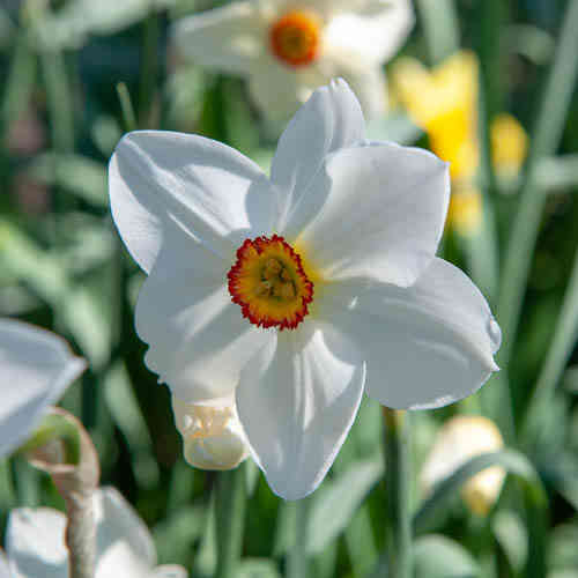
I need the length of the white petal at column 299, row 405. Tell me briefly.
I'd say 2.9 cm.
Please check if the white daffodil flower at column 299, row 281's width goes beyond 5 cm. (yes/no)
Yes.
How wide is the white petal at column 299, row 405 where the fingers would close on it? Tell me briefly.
Around 2.0 cm, I'd say.
